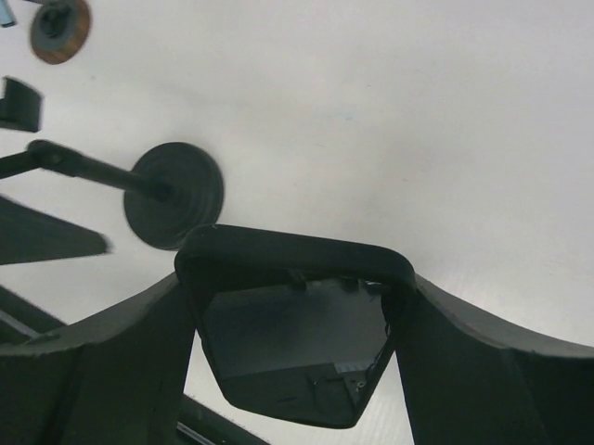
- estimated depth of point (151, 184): 34.2 cm
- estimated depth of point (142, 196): 34.3 cm
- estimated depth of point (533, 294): 27.6 cm
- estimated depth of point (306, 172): 33.9 cm
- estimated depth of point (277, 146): 35.1 cm
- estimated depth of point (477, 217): 29.4 cm
